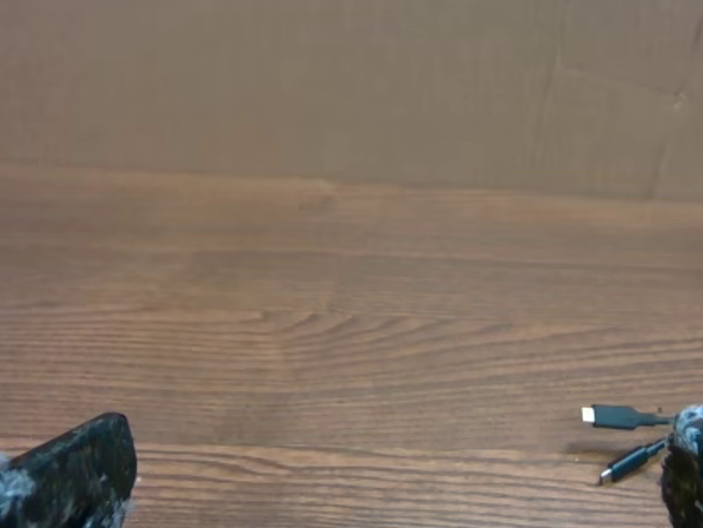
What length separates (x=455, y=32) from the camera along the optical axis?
0.531 m

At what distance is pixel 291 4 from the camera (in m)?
0.531

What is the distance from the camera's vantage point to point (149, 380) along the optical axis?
1.148 ft

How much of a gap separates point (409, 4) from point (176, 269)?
0.332 metres

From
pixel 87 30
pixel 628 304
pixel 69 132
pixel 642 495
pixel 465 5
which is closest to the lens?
pixel 642 495

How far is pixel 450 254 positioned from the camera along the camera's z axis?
483mm

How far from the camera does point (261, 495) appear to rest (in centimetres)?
27.9

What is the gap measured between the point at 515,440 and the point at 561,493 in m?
0.039

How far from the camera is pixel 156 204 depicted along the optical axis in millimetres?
562

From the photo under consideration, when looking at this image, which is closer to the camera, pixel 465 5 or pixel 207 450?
pixel 207 450

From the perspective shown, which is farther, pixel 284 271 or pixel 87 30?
pixel 87 30

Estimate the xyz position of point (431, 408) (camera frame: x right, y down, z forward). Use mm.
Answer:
(49, 88, 327)

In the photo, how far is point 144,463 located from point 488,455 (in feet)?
0.604

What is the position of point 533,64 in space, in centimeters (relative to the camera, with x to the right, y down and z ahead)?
(18.8, -20.6, 53.9)

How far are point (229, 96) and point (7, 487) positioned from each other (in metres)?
0.557

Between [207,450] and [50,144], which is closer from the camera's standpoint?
[207,450]

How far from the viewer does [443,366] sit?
0.359 meters

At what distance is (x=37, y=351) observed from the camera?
1.227 feet

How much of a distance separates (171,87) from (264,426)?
0.407m

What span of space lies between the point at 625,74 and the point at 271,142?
1.260 ft

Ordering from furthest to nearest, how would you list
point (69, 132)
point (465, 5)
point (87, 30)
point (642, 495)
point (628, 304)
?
point (69, 132)
point (87, 30)
point (465, 5)
point (628, 304)
point (642, 495)

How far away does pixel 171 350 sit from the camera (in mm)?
375

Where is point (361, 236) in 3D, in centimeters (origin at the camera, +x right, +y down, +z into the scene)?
(1.1, -2.6, 51.3)
